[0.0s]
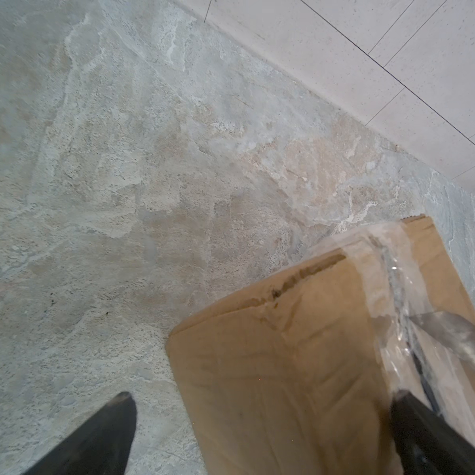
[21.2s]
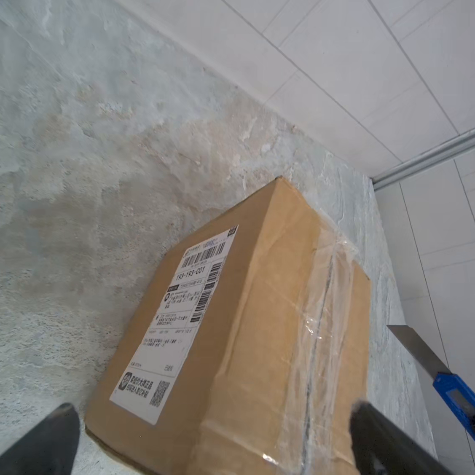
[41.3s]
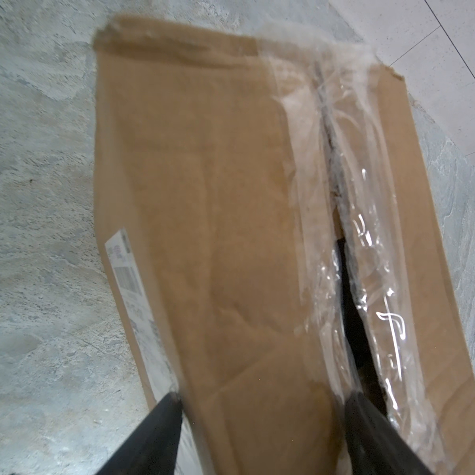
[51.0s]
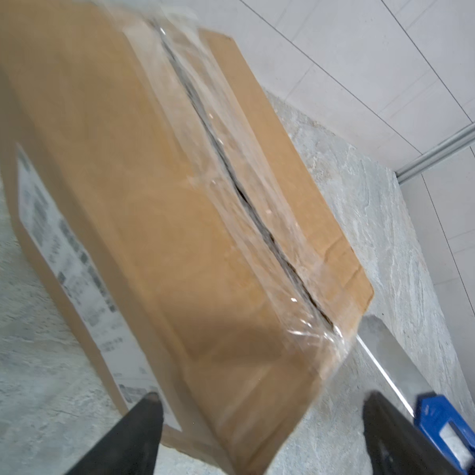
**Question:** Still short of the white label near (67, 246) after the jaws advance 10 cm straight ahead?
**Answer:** No.

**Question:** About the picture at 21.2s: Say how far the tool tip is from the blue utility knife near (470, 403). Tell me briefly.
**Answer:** Around 27.9 cm, I'd say.

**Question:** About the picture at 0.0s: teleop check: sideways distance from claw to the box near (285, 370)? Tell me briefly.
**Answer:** About 0.8 cm to the right.

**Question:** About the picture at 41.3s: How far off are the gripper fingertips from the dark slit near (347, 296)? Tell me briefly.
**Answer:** 4.8 cm, roughly.

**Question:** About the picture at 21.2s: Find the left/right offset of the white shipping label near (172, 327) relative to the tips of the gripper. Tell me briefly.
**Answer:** Something like 2.5 cm to the left.

